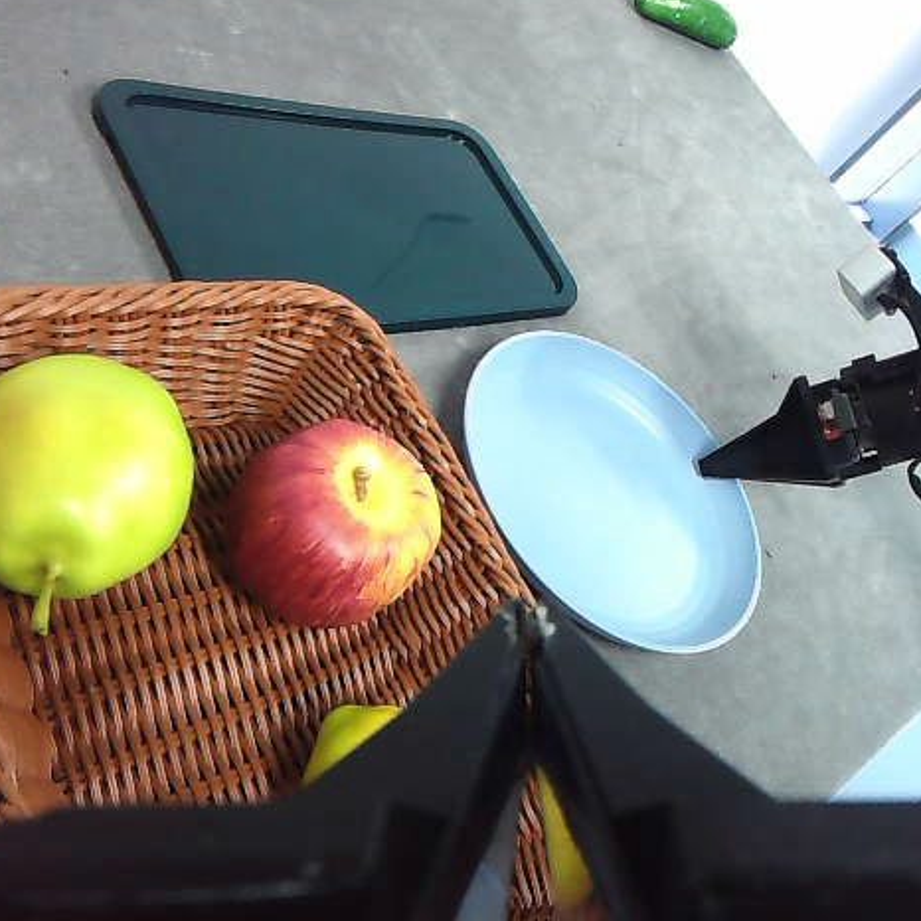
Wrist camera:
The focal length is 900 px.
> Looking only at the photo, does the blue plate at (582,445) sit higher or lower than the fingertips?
higher
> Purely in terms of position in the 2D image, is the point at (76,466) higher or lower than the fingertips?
higher
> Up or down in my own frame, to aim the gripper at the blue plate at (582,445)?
down
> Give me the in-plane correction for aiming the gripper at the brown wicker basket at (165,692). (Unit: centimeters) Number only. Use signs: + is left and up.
(12.3, -11.3)
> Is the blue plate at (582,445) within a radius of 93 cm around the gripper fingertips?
yes
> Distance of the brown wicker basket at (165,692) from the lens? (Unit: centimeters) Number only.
30.5
